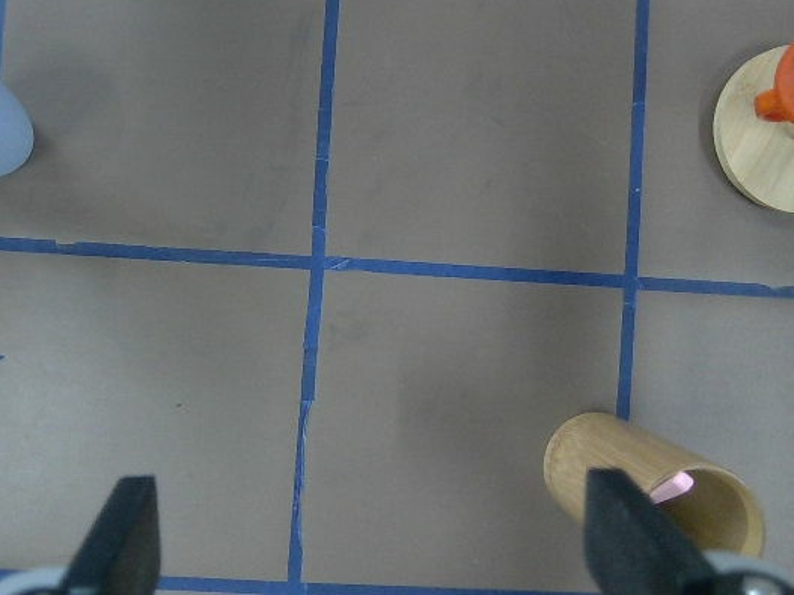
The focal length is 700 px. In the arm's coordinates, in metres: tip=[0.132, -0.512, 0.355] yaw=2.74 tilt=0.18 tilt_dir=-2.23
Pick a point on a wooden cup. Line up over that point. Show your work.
Wooden cup: at (719, 512)
Spot straight below the gripper: (312, 349)
Error right in the image ≈ 0.248 m
Error up in the image ≈ -0.098 m
Image right, in the arm's axes = (cos(yaw), sin(yaw)) = (cos(2.74), sin(2.74)) = (-0.920, 0.391)
Image up, in the arm's axes = (-sin(yaw), cos(yaw)) = (-0.391, -0.920)
Move = error right × image right + error up × image up = 0.248 × (-0.920, 0.391) + (-0.098) × (-0.391, -0.920) = (-0.190, 0.187) m
Target = tip + move = (0.132, -0.512) + (-0.190, 0.187) = (-0.058, -0.325) m
Length of the move = √((-0.190)² + 0.187²) = 0.267 m
Lined up already (within 0.02 m)? 0.267 ≥ 0.02, so no
